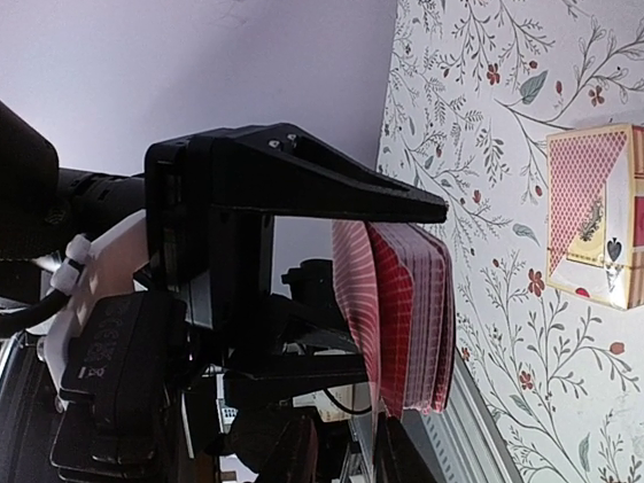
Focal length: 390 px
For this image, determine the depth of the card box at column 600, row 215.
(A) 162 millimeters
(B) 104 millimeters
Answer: (A) 162 millimeters
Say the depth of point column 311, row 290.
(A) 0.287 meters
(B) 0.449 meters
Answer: (B) 0.449 meters
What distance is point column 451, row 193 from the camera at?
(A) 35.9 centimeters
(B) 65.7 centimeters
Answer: (A) 35.9 centimeters
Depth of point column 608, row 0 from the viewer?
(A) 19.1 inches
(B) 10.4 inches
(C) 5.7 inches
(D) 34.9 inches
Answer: (C) 5.7 inches
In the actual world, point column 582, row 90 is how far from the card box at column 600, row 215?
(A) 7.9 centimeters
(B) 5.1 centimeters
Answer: (A) 7.9 centimeters
